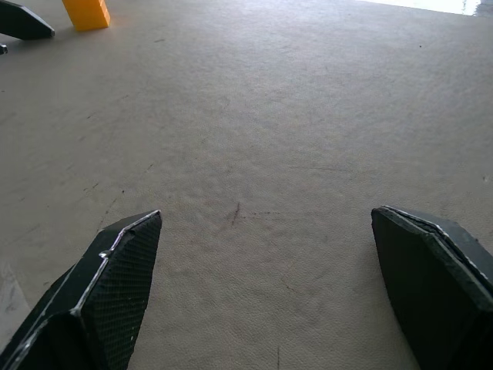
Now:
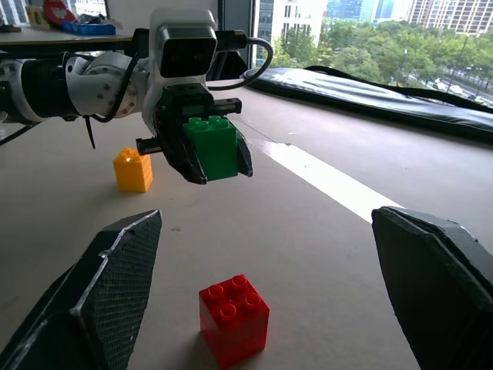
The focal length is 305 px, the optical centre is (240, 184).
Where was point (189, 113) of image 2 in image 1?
out of view
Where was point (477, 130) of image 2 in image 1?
out of view
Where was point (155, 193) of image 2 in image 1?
[118, 26]
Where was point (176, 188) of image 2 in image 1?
[139, 19]
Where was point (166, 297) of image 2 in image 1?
[177, 75]
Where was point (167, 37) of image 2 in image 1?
out of view
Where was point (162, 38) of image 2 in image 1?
out of view
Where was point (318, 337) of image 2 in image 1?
[336, 62]
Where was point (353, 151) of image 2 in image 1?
out of view
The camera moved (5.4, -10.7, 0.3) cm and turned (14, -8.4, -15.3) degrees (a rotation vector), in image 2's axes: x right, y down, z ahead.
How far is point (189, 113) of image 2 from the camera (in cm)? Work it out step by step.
In image 1: out of view, so can't triangulate
Depth ~ 25.1 cm
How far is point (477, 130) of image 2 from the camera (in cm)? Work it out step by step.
In image 1: out of view, so can't triangulate
Depth ~ 51.2 cm
